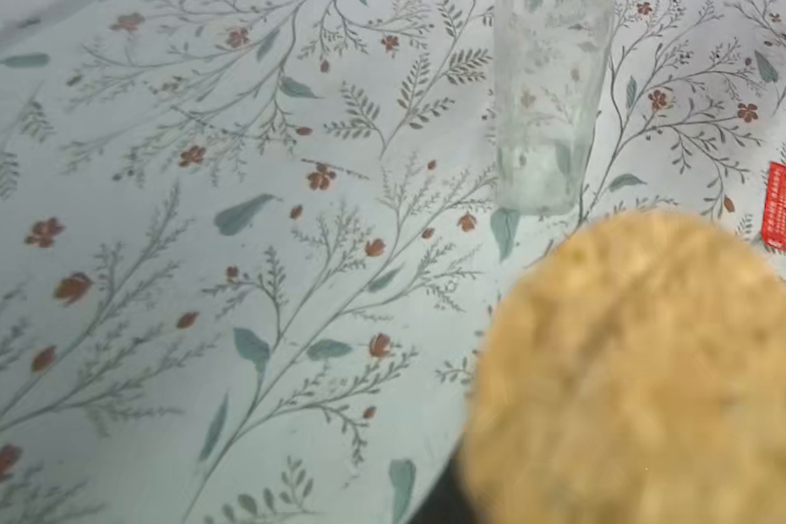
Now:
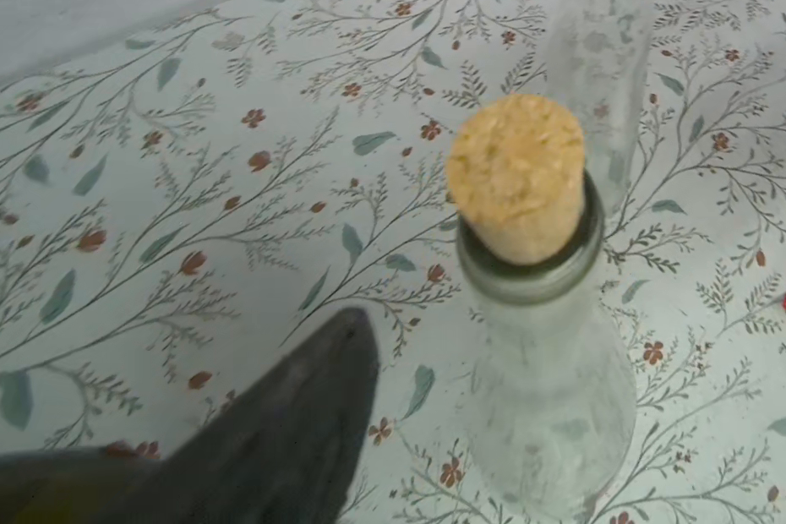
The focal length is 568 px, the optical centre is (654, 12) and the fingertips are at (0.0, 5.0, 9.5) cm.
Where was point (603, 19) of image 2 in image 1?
out of view
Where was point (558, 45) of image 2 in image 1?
[508, 27]
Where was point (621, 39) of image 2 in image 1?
[591, 2]
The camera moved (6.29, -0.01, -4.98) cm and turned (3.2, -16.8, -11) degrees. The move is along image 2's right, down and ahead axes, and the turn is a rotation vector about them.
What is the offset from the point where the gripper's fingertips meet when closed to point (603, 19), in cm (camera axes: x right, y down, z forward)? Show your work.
In image 1: out of view, so can't triangulate
Depth by eye ~ 30.0 cm
Right of the camera = (x - centre x) * depth / focal length = (603 - 654) * 30.0 / 568 = -2.7 cm
Down from the camera = (y - centre y) * depth / focal length = (19 - 12) * 30.0 / 568 = 0.4 cm
Offset = (right, down, depth) - fingertips = (-2.7, 0.4, 30.0) - (0.0, 5.0, 9.5) = (-2.7, -4.6, 20.5) cm
Between the fingers? no
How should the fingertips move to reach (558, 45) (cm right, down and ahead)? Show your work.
In image 1: (508, 27)
Lens distortion: small
With the camera's turn undone = (508, 27) rotated by (-3.2, 16.8, 11) degrees = (673, 46)
Parallax in x = 673 - 558 = 115 px
Pixels from centre = 673 - 654 = 19 px
Depth = (focal length * move right - pixels from centre * move ahead) / parallax = (568 * 6.29 - 19 * (-4.98)) / 115 = (3572.72 - (-94.62)) / 115 = 3667.34 / 115 = 31.9 cm
Right of the camera ~ -5.4 cm
Down from the camera ~ 1.7 cm
Offset = (right, down, depth) - fingertips = (-5.4, 1.7, 31.9) - (0.0, 5.0, 9.5) = (-5.4, -3.3, 22.4) cm
Between the fingers? no
